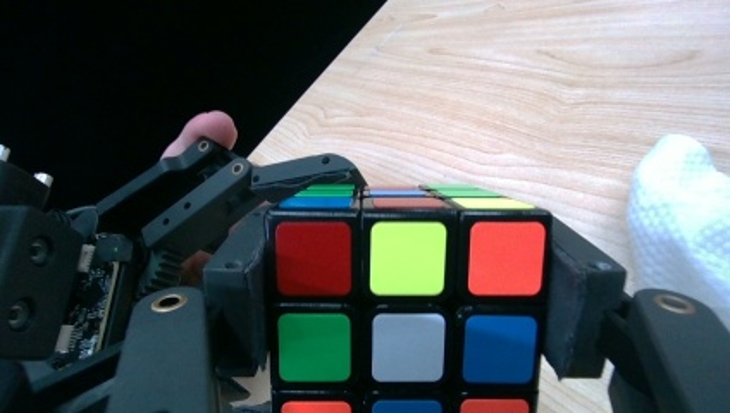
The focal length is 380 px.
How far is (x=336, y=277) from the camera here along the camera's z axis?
7.5cm

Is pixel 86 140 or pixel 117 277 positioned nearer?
pixel 117 277

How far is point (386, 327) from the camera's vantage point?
0.253 ft

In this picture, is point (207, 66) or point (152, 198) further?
point (207, 66)

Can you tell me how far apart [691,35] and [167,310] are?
30.0 centimetres

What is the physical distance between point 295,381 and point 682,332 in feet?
0.23

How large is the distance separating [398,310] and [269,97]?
102.2cm

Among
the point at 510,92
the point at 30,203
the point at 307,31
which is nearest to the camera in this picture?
the point at 30,203

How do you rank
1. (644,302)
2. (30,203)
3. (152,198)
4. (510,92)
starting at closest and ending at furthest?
(644,302) → (30,203) → (152,198) → (510,92)

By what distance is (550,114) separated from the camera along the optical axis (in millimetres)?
245

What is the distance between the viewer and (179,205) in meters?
0.14

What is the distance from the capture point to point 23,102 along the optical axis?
0.74 meters

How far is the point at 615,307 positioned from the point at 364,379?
51 millimetres

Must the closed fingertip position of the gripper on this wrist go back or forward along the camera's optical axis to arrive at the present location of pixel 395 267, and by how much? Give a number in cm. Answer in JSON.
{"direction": "back", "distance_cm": 3.7}

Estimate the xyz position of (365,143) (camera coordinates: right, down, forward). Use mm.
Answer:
(2, -57, 344)

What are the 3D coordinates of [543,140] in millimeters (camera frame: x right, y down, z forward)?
(114, -42, 236)

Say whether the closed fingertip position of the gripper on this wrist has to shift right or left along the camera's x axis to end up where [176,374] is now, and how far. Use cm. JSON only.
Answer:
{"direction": "left", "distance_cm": 3.4}

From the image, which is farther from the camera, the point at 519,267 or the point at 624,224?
the point at 624,224

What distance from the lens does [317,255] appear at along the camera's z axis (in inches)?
2.93

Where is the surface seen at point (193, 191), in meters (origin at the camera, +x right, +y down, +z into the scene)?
(-0.065, -0.006, 0.143)

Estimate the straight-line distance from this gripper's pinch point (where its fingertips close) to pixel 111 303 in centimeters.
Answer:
9.9

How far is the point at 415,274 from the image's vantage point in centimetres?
7.6

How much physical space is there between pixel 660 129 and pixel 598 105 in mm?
39

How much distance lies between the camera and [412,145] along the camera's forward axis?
0.31 metres

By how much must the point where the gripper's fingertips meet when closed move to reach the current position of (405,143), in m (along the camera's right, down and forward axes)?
(0.026, -0.059, 0.200)

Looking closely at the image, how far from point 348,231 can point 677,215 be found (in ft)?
0.52

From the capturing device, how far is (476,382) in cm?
8.1
